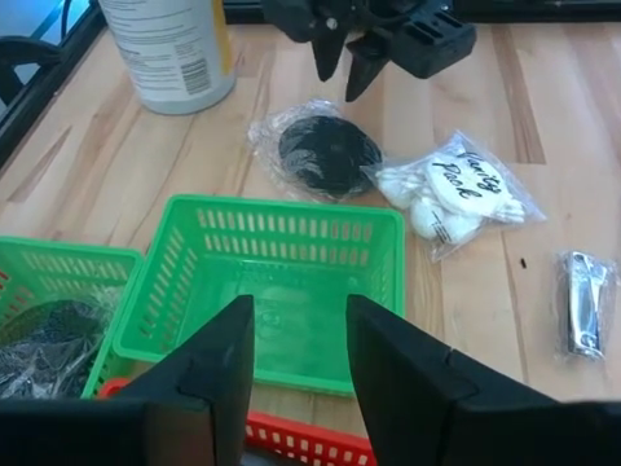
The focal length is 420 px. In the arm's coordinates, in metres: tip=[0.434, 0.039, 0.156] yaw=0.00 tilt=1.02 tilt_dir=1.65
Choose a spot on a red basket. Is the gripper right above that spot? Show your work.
Red basket: pixel (315, 445)
Where the gripper would land: (321, 421)
Gap right in the image ≈ -0.004 m
Gap up in the image ≈ -0.008 m
Image right, in the arm's axes = (cos(yaw), sin(yaw)) = (cos(0.00), sin(0.00)) = (1.000, 0.000)
Image up, in the arm's axes = (-sin(yaw), cos(yaw)) = (0.000, 1.000)
Move = gap right · image right + gap up · image up = -0.004 · (1.000, 0.000) + (-0.008) · (0.000, 1.000) = (-0.004, -0.008) m
Goal = tip + move = (0.434, 0.039) + (-0.004, -0.008) = (0.430, 0.031) m
Length of the move = √((-0.004)² + (-0.008)²) = 0.009 m
Lined up (within 0.02 m)? 0.009 < 0.02, so yes
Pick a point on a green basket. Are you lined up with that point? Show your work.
Green basket: pixel (293, 253)
Where the gripper would land: (321, 421)
Gap right in the image ≈ -0.011 m
Gap up in the image ≈ 0.123 m
Image right, in the arm's axes = (cos(yaw), sin(yaw)) = (cos(0.00), sin(0.00)) = (1.000, 0.000)
Image up, in the arm's axes = (-sin(yaw), cos(yaw)) = (0.000, 1.000)
Move = gap right · image right + gap up · image up = -0.011 · (1.000, 0.000) + 0.123 · (0.000, 1.000) = (-0.011, 0.123) m
Goal = tip + move = (0.434, 0.039) + (-0.011, 0.123) = (0.423, 0.162) m
Length of the move = √((-0.011)² + 0.123²) = 0.123 m
Lined up (within 0.02 m)? 0.123 ≥ 0.02, so no
